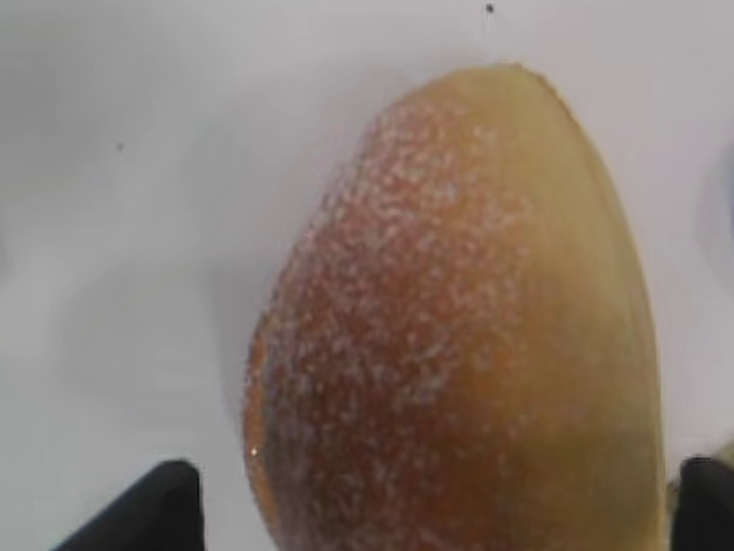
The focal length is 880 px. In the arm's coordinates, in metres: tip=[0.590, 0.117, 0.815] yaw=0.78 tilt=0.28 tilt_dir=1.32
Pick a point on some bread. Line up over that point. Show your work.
Bread: pixel (460, 410)
Going straight down, the gripper lands at: (440, 522)
Offset right in the picture ≈ -0.002 m
Offset up in the picture ≈ 0.021 m
Picture right, in the arm's axes = (cos(yaw), sin(yaw)) = (cos(0.78), sin(0.78)) = (0.711, 0.703)
Picture up, in the arm's axes = (-sin(yaw), cos(yaw)) = (-0.703, 0.711)
Move = offset right × picture right + offset up × picture up = -0.002 × (0.711, 0.703) + 0.021 × (-0.703, 0.711) = (-0.016, 0.014) m
Goal = tip + move = (0.590, 0.117) + (-0.016, 0.014) = (0.574, 0.131) m
Length of the move = √((-0.016)² + 0.014²) = 0.021 m
Lined up to begin with (within 0.02 m)? 0.021 ≥ 0.02, so no
